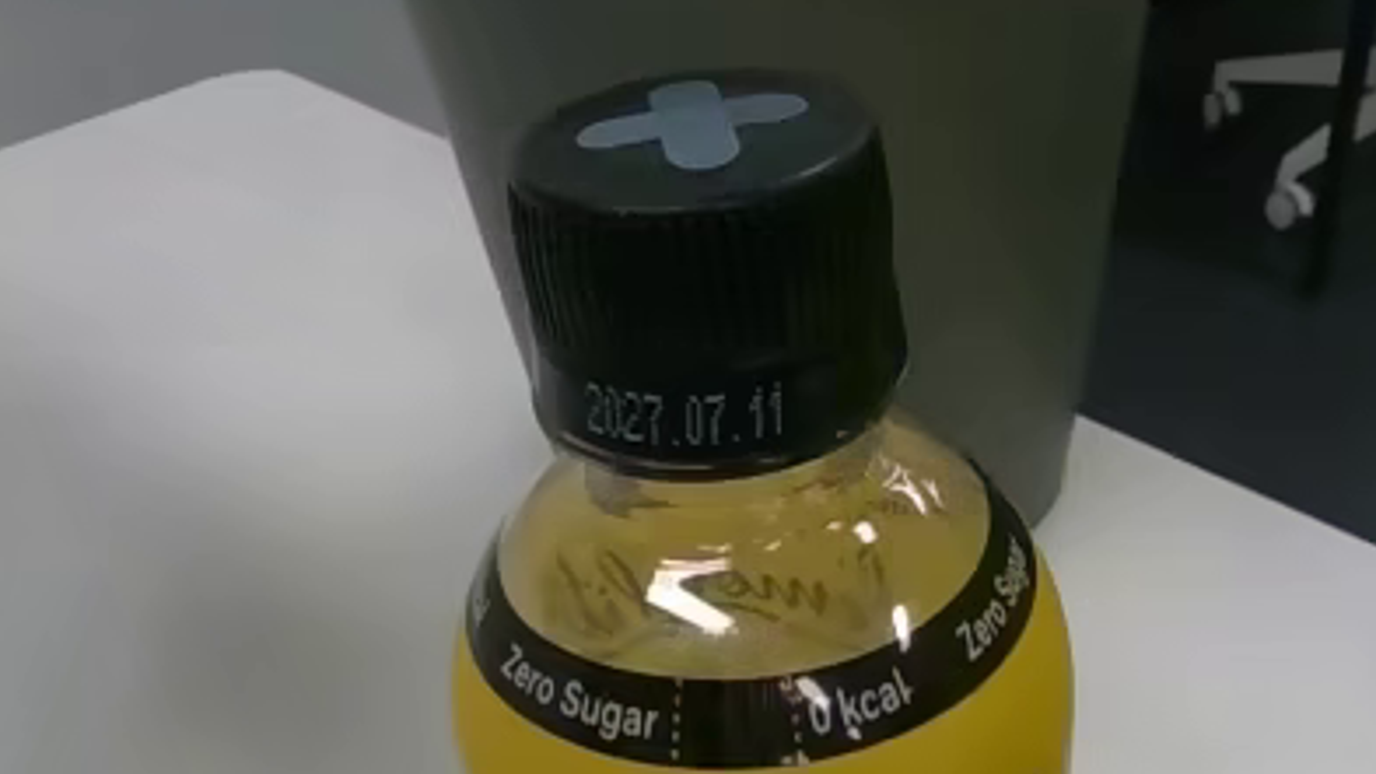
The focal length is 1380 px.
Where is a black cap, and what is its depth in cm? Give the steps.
Position in the image: (712, 257)
Edges: (527, 291), (893, 254)
Apparent size = √((893 - 527)² + (291 - 254)²) = 368 px
True size ≈ 2.9 cm
Depth = focal length · true size / apparent size = 1380 · 2.9 / 368 = 10.9 cm
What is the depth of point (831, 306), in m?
0.105
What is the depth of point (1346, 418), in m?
1.702
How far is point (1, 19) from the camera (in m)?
1.475
